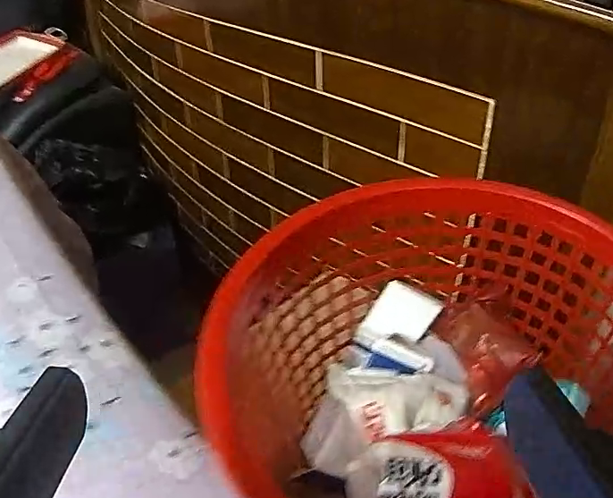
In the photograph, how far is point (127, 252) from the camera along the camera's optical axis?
968 mm

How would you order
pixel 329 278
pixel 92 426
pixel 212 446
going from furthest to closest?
pixel 329 278
pixel 92 426
pixel 212 446

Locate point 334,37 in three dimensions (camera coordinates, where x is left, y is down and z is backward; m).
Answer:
(-0.030, -0.221, -0.546)

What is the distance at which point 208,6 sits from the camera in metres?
0.661

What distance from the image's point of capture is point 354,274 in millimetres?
282

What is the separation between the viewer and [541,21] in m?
0.393

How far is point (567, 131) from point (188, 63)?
547 millimetres

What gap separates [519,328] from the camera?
0.289 m

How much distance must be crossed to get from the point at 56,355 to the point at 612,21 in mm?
431

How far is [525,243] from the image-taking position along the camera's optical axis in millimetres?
268

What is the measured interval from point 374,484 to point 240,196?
68.8 centimetres

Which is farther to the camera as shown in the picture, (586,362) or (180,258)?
(180,258)

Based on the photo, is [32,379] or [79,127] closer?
[32,379]

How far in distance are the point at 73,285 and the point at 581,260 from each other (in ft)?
0.864

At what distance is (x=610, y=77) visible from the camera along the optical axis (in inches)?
14.97

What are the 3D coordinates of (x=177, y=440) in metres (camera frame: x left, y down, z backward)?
(0.051, 0.077, -0.208)

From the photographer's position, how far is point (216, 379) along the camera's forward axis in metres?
0.184

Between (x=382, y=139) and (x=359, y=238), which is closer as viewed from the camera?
(x=359, y=238)

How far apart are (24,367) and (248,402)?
111mm

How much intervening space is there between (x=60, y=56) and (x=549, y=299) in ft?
3.448

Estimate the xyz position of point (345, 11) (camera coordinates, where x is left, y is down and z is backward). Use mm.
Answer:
(-40, -239, -517)

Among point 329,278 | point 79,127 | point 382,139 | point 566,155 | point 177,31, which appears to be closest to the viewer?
point 329,278

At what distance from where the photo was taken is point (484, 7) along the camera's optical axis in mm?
418
